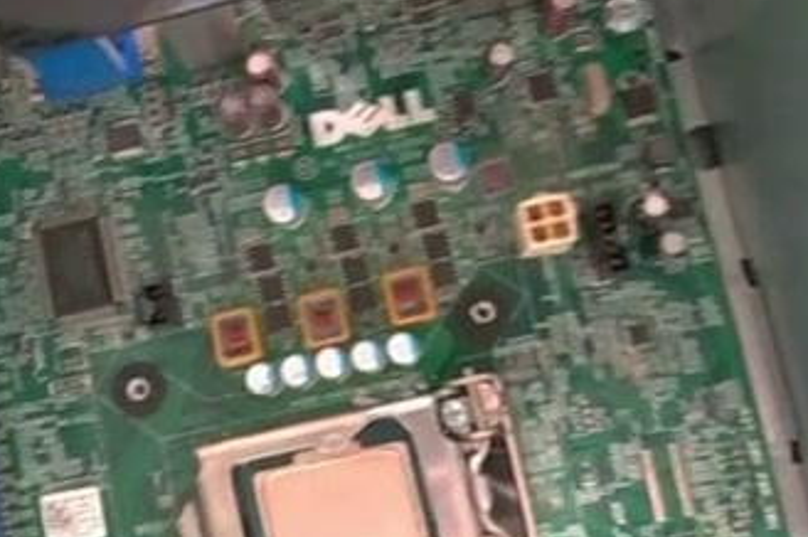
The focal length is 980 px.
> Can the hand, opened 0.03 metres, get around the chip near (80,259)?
yes
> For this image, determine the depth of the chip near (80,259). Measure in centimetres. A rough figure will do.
Depth: 21 centimetres.
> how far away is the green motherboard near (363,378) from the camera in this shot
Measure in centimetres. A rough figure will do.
It's 21 centimetres away.
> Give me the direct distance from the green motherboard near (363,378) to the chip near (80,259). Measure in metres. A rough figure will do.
Looks like 0.07 metres.
